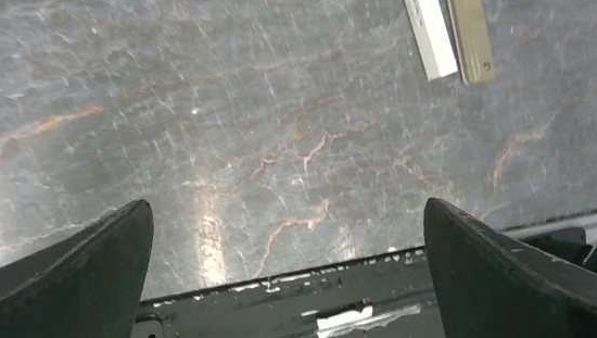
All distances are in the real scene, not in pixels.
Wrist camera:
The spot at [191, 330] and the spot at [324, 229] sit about 16.0 cm from each other.
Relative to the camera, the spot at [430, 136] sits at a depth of 55.8 cm.
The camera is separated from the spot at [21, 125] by 35.8 cm.
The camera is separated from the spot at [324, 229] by 48.7 cm.
